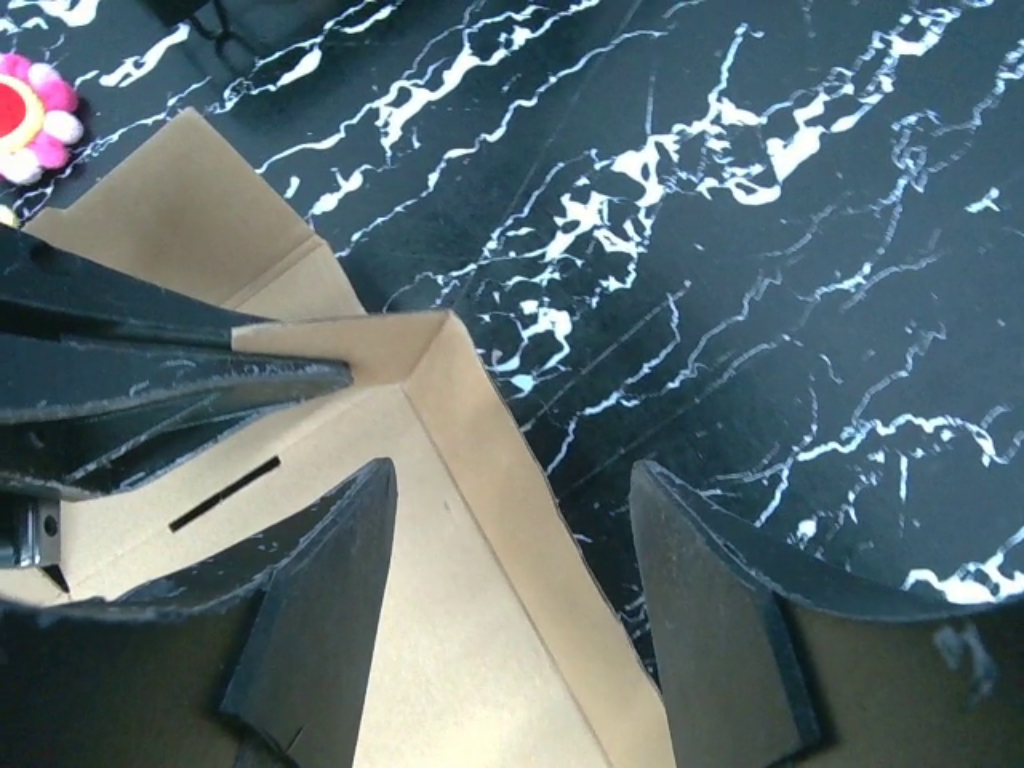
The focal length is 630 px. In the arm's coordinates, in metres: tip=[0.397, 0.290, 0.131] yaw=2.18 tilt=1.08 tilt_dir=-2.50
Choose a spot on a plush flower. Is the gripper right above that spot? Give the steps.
Plush flower: at (40, 127)
Going straight down, the gripper lands at: (532, 495)
Offset right in the image ≈ -0.233 m
Offset up in the image ≈ 0.177 m
Image right, in the arm's axes = (cos(yaw), sin(yaw)) = (cos(2.18), sin(2.18)) = (-0.572, 0.820)
Image up, in the arm's axes = (-sin(yaw), cos(yaw)) = (-0.820, -0.572)
Move = offset right × image right + offset up × image up = -0.233 × (-0.572, 0.820) + 0.177 × (-0.820, -0.572) = (-0.012, -0.292) m
Goal = tip + move = (0.397, 0.290) + (-0.012, -0.292) = (0.385, -0.002) m
Length of the move = √((-0.012)² + (-0.292)²) = 0.292 m
Lined up (within 0.02 m)? 0.292 ≥ 0.02, so no
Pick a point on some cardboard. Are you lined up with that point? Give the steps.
Cardboard: at (506, 664)
Going straight down, the gripper lands at: (532, 495)
Offset right in the image ≈ -0.011 m
Offset up in the image ≈ -0.066 m
Image right, in the arm's axes = (cos(yaw), sin(yaw)) = (cos(2.18), sin(2.18)) = (-0.572, 0.820)
Image up, in the arm's axes = (-sin(yaw), cos(yaw)) = (-0.820, -0.572)
Move = offset right × image right + offset up × image up = -0.011 × (-0.572, 0.820) + (-0.066) × (-0.820, -0.572) = (0.060, 0.029) m
Goal = tip + move = (0.397, 0.290) + (0.060, 0.029) = (0.457, 0.319) m
Length of the move = √(0.060² + 0.029²) = 0.067 m
Lined up (within 0.02 m)? 0.067 ≥ 0.02, so no
